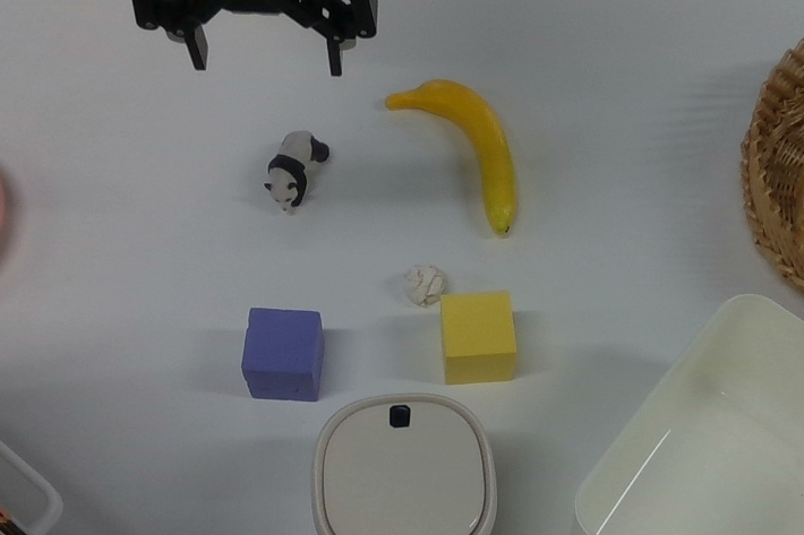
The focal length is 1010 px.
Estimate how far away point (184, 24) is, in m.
0.649
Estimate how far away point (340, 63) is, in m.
0.692
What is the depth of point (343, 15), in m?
0.654
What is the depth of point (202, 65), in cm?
69.3
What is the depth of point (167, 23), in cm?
65.5
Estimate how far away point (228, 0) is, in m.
0.616
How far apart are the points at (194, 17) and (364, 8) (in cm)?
10.7
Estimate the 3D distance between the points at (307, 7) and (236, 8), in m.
0.045
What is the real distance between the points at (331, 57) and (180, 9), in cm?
10.0
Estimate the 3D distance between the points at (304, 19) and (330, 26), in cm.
2.0
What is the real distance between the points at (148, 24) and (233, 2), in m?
0.062
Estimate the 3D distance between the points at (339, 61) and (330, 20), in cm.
4.6
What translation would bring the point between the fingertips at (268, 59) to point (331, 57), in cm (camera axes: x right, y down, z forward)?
4.6, 0.5, -2.2
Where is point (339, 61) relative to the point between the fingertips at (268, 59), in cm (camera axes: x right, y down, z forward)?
5.0, 0.4, -1.0
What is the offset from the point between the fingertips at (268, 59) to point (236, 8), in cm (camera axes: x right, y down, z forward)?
-0.8, -1.3, -6.6
